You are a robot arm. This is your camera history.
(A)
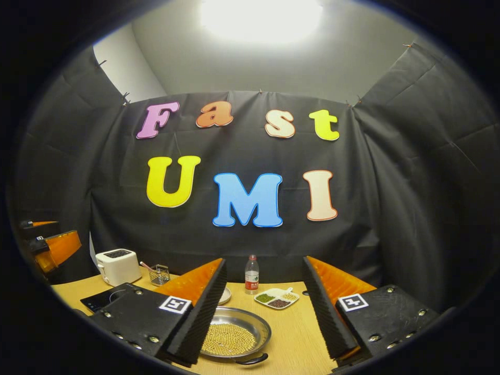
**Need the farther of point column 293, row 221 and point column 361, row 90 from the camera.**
point column 361, row 90

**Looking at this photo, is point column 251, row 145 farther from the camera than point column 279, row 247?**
yes

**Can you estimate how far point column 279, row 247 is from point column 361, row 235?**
approximately 0.458 meters

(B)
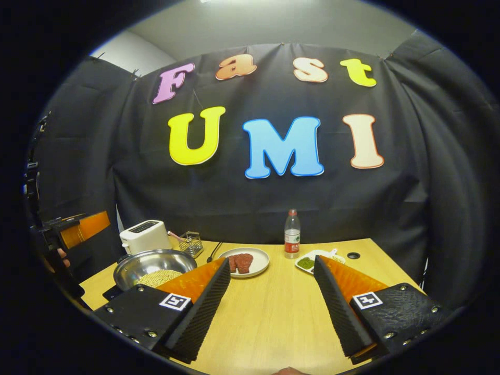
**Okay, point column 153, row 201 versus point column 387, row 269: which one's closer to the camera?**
point column 387, row 269

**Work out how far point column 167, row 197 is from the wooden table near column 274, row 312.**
approximately 0.768 meters

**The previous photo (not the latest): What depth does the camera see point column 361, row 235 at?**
approximately 0.718 meters

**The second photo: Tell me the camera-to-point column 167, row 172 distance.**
approximately 0.803 meters

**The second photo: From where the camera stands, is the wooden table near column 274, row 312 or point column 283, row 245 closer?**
the wooden table near column 274, row 312

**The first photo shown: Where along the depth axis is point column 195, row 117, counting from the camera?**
approximately 0.960 meters

